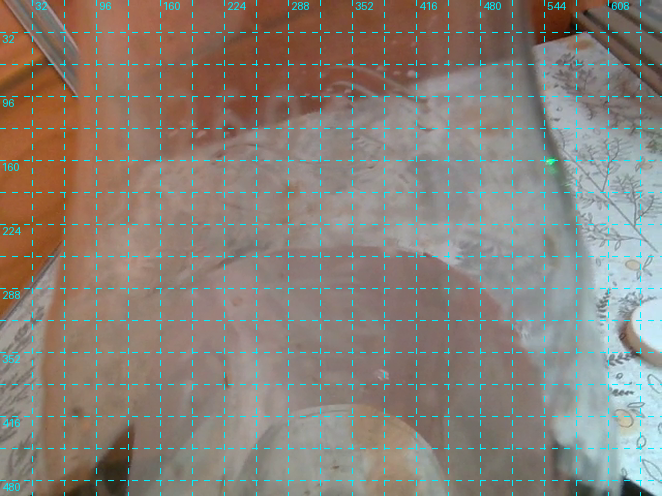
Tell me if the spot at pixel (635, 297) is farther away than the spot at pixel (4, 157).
No.

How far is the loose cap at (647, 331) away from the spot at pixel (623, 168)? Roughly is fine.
Roughly 16 cm.

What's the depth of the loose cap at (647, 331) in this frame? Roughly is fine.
Roughly 22 cm.

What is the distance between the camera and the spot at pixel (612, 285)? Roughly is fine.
Roughly 25 cm.

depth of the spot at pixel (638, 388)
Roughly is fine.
Roughly 21 cm.

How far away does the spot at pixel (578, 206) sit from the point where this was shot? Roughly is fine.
Roughly 31 cm.

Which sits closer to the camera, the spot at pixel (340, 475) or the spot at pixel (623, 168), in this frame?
The spot at pixel (340, 475).

